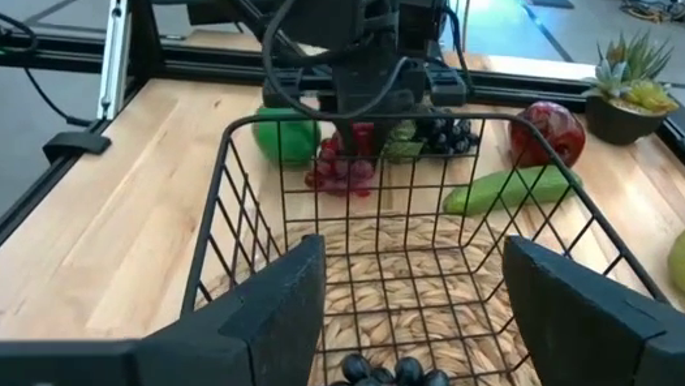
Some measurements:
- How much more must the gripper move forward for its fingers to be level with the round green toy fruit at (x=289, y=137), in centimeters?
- 32 cm.
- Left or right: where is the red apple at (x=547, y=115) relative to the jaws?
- Right.
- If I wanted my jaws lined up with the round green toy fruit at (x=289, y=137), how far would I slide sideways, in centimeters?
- Left 11 cm.
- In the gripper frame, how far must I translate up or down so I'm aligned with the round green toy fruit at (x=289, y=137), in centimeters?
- Down 6 cm.
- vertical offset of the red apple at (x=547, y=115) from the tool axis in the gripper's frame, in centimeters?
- Down 4 cm.
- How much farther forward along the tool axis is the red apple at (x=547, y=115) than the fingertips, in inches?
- 15 in.
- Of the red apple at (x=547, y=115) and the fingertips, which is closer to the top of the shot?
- The red apple at (x=547, y=115).
